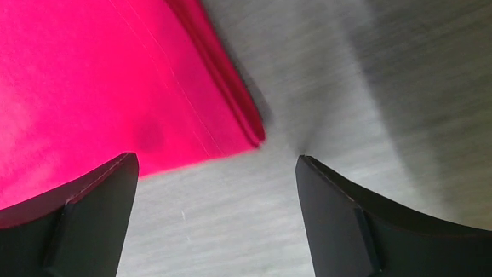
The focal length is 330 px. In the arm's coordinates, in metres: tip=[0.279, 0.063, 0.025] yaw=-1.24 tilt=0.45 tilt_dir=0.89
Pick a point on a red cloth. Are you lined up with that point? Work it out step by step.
Red cloth: pixel (86, 54)
Spot straight below the gripper: (221, 147)
Gap right in the picture ≈ -0.064 m
Gap up in the picture ≈ 0.041 m
Picture right, in the arm's axes = (cos(yaw), sin(yaw)) = (cos(-1.24), sin(-1.24)) = (0.325, -0.946)
Picture up, in the arm's axes = (-sin(yaw), cos(yaw)) = (0.946, 0.325)
Move = gap right * picture right + gap up * picture up = -0.064 * (0.325, -0.946) + 0.041 * (0.946, 0.325) = (0.018, 0.074) m
New position = tip + move = (0.279, 0.063) + (0.018, 0.074) = (0.297, 0.137) m
Distance to move = sqrt(0.018^2 + 0.074^2) = 0.076 m
Lined up (within 0.02 m)? 0.076 >= 0.02, so no
